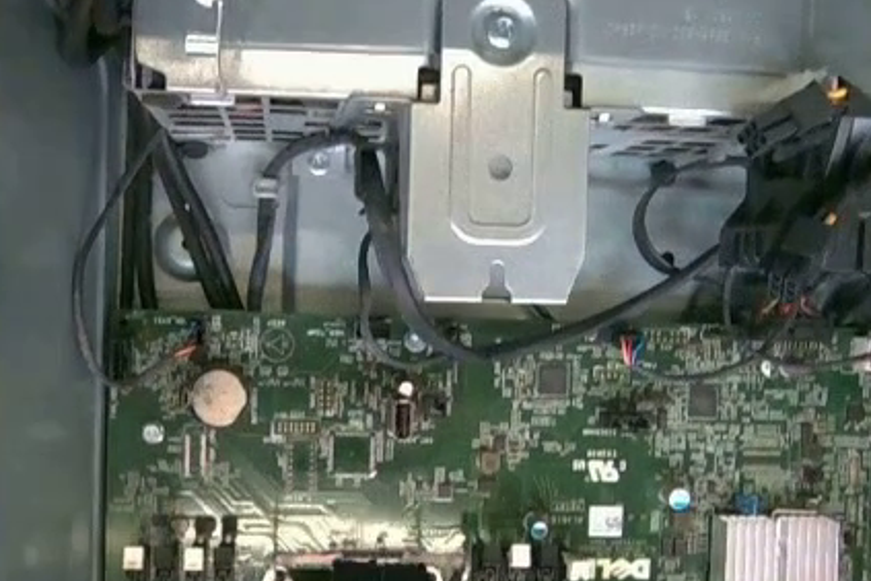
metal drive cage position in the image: (501, 89)
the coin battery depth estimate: 293 millimeters
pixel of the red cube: Red cube not visible
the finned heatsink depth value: 304 millimeters
